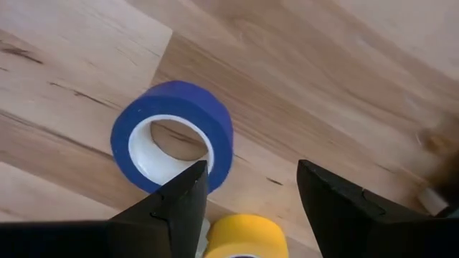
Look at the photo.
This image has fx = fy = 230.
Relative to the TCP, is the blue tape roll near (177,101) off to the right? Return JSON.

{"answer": false}

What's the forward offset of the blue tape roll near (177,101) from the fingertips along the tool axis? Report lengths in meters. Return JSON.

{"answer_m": 0.009}

